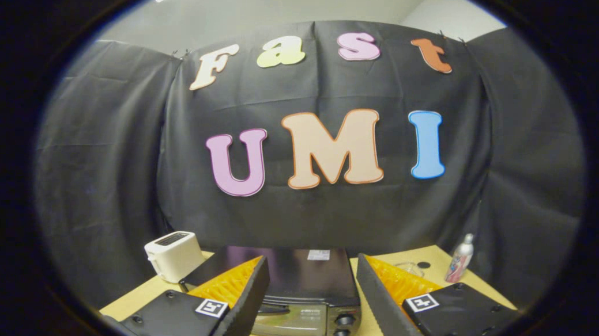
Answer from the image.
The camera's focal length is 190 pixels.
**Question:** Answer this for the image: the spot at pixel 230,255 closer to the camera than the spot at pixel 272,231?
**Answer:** Yes

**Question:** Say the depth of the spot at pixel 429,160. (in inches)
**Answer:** 24.5 in

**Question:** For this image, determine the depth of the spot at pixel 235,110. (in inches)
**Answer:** 30.4 in

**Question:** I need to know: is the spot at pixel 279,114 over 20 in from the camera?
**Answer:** Yes

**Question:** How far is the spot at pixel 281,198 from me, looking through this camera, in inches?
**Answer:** 28.9 in

